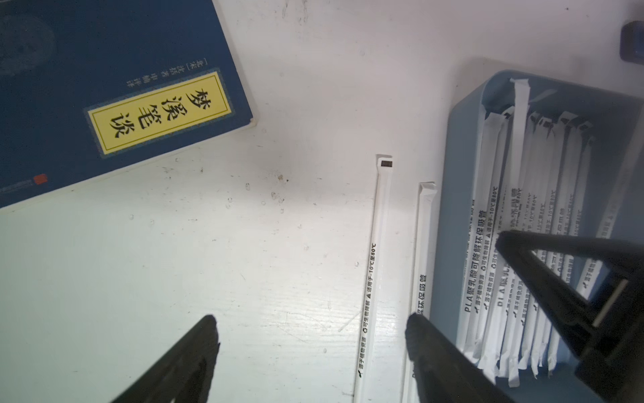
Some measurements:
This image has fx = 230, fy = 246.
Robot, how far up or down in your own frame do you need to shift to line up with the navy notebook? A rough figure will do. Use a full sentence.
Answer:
In tool coordinates, the vertical delta from the gripper's pointing axis to the navy notebook is 8 cm up.
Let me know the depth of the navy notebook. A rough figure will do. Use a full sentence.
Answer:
The camera is separated from the navy notebook by 16 cm.
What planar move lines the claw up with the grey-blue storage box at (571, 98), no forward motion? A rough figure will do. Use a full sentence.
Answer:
The sideways and vertical offset from the gripper's axis to the grey-blue storage box is 23 cm right and 7 cm up.
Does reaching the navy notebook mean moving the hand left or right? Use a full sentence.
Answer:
Relative to the gripper, the navy notebook is on the left.
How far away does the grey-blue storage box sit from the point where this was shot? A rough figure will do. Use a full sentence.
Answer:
Along the camera's viewing axis, the grey-blue storage box is 20 cm out.
